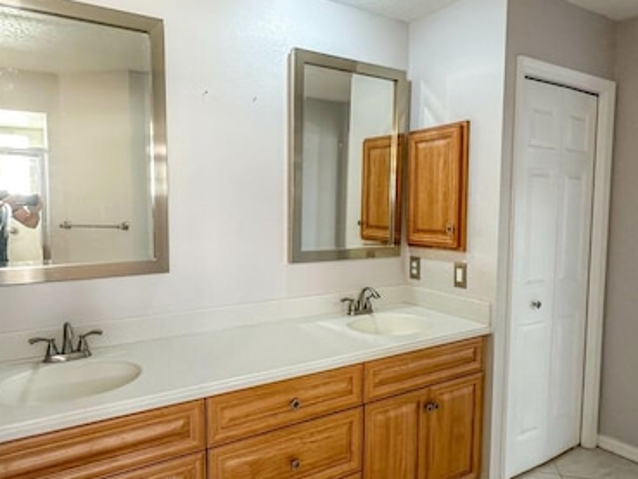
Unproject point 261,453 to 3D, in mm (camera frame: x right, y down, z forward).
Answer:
(-206, 760, 1552)

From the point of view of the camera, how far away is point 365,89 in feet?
7.97

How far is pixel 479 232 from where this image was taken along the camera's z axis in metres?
2.22

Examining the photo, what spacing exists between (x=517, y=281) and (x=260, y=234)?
4.34ft

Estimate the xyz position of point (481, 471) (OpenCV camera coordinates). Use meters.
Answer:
(0.80, 1.16, 2.26)

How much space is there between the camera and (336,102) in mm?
2319

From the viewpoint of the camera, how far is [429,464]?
205cm

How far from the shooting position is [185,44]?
1.86m

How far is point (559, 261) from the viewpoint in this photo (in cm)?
251

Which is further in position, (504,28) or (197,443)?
(504,28)

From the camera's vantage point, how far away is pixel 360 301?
7.78 feet

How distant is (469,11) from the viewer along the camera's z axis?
2249mm

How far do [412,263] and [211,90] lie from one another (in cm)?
145

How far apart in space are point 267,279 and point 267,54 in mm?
1073

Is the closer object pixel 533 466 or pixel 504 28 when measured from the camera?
pixel 504 28

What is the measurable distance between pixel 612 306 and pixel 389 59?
1.93 meters

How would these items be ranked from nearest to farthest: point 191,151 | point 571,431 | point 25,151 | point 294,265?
point 25,151
point 191,151
point 294,265
point 571,431

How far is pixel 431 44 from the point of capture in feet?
8.02

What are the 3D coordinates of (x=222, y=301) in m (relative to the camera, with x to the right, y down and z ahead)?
(-0.45, 0.29, 2.02)

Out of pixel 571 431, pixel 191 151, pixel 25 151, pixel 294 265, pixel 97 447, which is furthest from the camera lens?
pixel 571 431

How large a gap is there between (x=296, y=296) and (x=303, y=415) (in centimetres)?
71

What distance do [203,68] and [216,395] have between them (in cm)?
136

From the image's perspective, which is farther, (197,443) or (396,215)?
(396,215)
